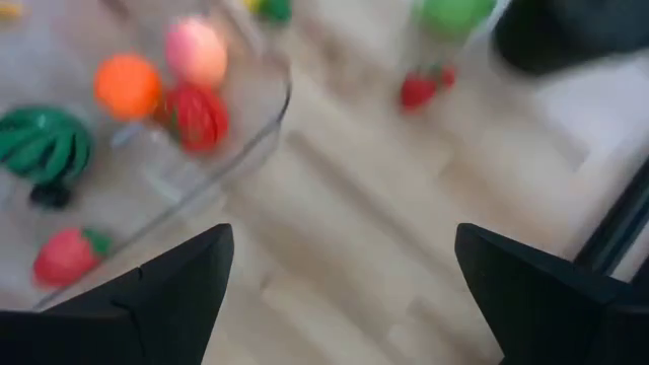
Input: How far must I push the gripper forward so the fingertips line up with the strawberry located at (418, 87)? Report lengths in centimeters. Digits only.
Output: 20.9
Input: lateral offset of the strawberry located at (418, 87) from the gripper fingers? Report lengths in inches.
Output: right 2.9
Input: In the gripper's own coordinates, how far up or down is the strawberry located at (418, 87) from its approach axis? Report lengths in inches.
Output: up 1.2
